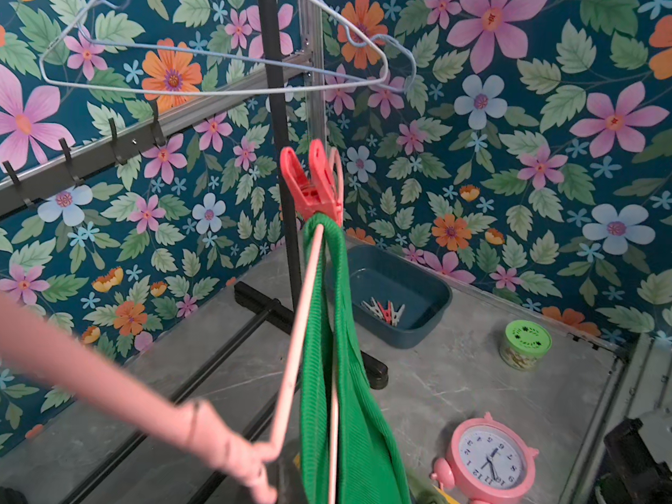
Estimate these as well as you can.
Camera distance of pixel (x=374, y=372)? A rough figure will do. Reply in plain English. The camera is 65 centimetres from pixel (x=374, y=372).
What is the depth value of pixel (x=611, y=312)? A rough figure will do. Reply in plain English. I'd estimate 76 centimetres.
Can you tell me whether pixel (x=570, y=338) or pixel (x=296, y=110) is closer to the camera? Reply in plain English. Pixel (x=570, y=338) is nearer the lens.
From the camera's point of view, is pixel (x=279, y=468) or pixel (x=188, y=306) farther away? Reply in plain English. Pixel (x=188, y=306) is the farther one.
distance camera pixel (x=145, y=298)
A rough figure will do. Reply in plain English. It's about 70 centimetres away.
Now find how far pixel (x=374, y=372) is from pixel (x=188, y=306). A rough figure will do. Reply in plain English. Just about 45 centimetres.
